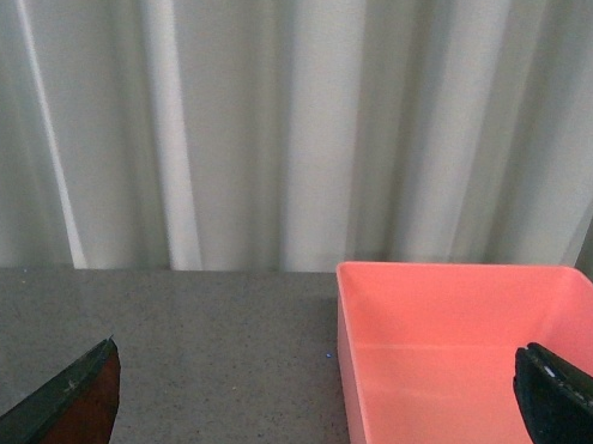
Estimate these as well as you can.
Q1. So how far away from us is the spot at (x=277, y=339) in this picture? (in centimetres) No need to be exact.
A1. Looks like 54 centimetres.

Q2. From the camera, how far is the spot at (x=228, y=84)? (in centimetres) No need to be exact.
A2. 55 centimetres.

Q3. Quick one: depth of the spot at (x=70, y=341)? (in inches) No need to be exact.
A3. Its depth is about 20 inches.

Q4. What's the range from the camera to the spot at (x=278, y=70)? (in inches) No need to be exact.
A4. Somewhere near 22 inches.

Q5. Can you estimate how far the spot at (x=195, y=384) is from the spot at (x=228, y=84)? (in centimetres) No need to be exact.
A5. The distance is about 33 centimetres.

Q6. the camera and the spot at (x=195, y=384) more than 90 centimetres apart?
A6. No

